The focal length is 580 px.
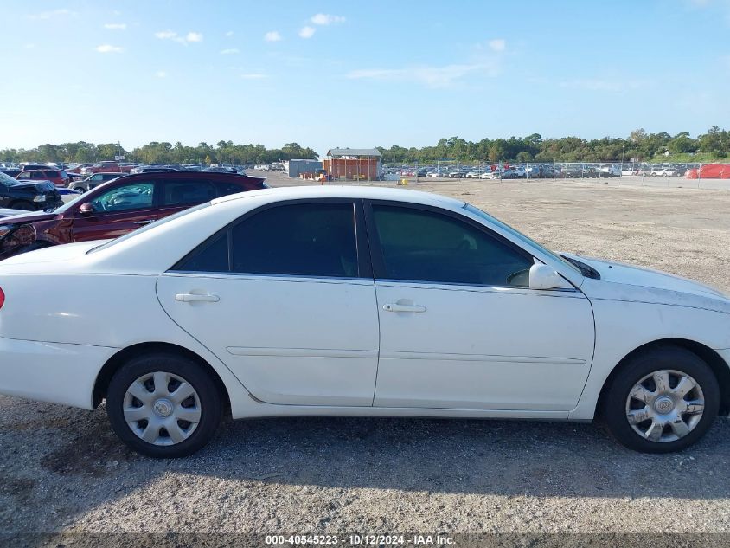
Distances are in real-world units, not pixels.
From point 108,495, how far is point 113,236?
578 centimetres

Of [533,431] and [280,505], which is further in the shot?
[533,431]

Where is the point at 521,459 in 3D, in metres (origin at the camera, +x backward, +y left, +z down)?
(-3.65, -0.99, 1.17)

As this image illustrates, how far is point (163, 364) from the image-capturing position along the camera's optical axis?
11.4 ft

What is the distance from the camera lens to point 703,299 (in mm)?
3681

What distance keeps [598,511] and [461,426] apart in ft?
3.80

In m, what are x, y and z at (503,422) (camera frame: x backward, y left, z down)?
(-4.17, -1.00, 1.07)

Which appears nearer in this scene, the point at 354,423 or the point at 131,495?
the point at 131,495

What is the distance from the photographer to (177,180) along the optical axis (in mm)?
8623

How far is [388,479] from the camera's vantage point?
11.2 feet

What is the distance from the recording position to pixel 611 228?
15942 millimetres

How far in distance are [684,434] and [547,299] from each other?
4.17ft

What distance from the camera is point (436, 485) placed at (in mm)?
3346

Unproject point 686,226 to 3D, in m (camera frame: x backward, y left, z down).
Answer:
(-16.57, -9.19, -1.36)

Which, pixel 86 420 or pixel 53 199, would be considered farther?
pixel 53 199

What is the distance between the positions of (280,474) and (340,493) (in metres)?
0.41

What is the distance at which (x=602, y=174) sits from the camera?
6189 cm

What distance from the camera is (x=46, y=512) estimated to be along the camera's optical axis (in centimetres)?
305

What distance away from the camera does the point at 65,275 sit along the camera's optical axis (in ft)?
11.6

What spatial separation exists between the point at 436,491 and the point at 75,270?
2.53 meters

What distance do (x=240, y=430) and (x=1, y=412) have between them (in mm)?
1843

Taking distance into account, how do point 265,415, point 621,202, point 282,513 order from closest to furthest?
point 282,513, point 265,415, point 621,202

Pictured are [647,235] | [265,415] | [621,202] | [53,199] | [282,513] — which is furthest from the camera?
[621,202]
